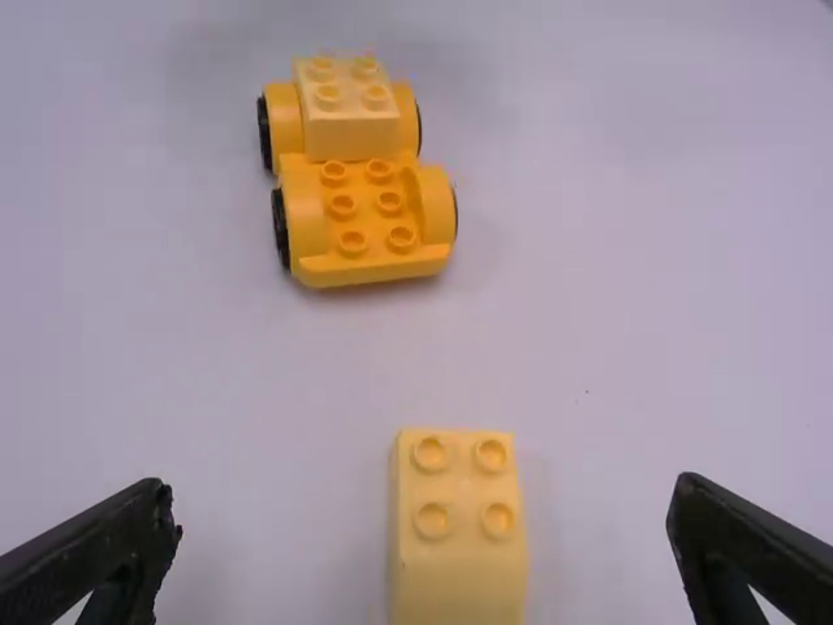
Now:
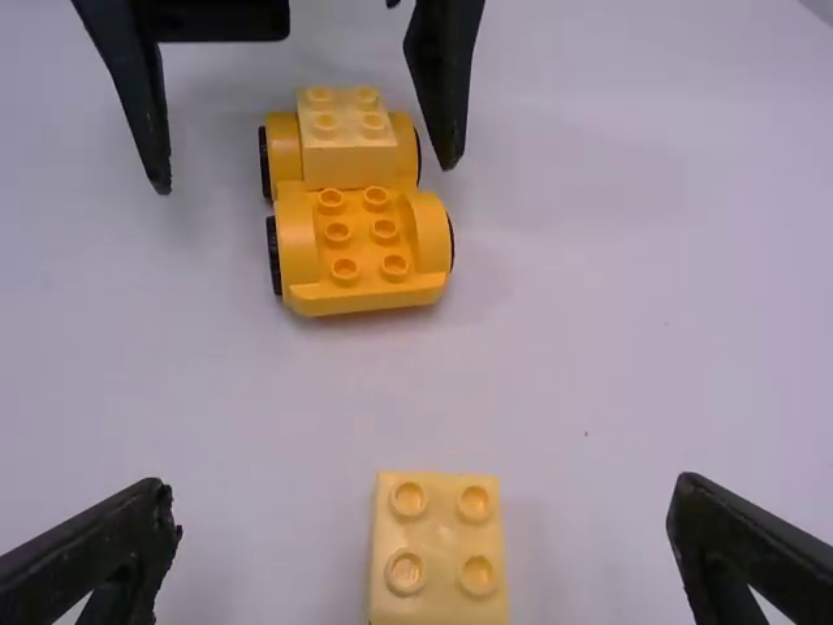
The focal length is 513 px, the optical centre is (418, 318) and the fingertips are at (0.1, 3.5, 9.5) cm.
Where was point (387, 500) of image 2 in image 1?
[409, 456]
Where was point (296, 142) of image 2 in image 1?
[297, 113]
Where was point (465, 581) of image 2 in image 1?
[487, 526]
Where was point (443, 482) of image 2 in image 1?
[461, 437]
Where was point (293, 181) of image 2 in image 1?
[295, 153]
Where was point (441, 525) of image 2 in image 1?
[462, 477]
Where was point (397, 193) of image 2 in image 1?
[401, 165]
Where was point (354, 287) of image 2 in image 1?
[362, 258]
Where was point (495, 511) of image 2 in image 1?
[511, 462]
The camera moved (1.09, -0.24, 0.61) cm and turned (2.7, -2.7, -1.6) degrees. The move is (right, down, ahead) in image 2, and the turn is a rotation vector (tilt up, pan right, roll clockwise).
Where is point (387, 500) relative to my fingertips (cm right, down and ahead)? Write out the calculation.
Same point in image 1: (409, 456)
Lens distortion: small
Corrected for the turn = (409, 456) rotated by (-2.7, 2.7, 1.6) degrees = (429, 482)
Disparity in x = 429 - 387 = 42 px
Pixels from centre = 429 - 418 = 11 px
Depth = (focal length * move right - pixels from centre * move ahead) / disparity = (513 * 1.09 - 11 * 0.61) / 42 = (559.17 - 6.71) / 42 = 552.46 / 42 = 13.2 cm
Right of the camera = (x - centre x) * depth / focal length = (387 - 418) * 13.2 / 513 = -0.8 cm
Down from the camera = (y - centre y) * depth / focal length = (500 - 318) * 13.2 / 513 = 4.7 cm
From the fingertips = (right, down, depth) - fingertips = (-0.8, 4.7, 13.2) - (0.1, 3.5, 9.5) = (-0.9, 1.2, 3.7) cm
If I closed now, would that point be between the fingertips? no
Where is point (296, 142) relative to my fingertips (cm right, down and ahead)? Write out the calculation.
Same point in image 1: (297, 113)
Lens distortion: small
Corrected for the turn = (297, 113) rotated by (-2.7, 2.7, 1.6) degrees = (329, 139)
Disparity in x = 329 - 296 = 33 px
Pixels from centre = 329 - 418 = -89 px
Depth = (focal length * move right - pixels from centre * move ahead) / disparity = (513 * 1.09 - (-89) * 0.61) / 33 = (559.17 - (-54.29)) / 33 = 613.46 / 33 = 18.6 cm
Right of the camera = (x - centre x) * depth / focal length = (296 - 418) * 18.6 / 513 = -4.4 cm
Down from the camera = (y - centre y) * depth / focal length = (142 - 318) * 18.6 / 513 = -6.4 cm
From the fingertips = (right, down, depth) - fingertips = (-4.4, -6.4, 18.6) - (0.1, 3.5, 9.5) = (-4.5, -9.9, 9.1) cm
If I closed now, would that point be between the fingertips? no
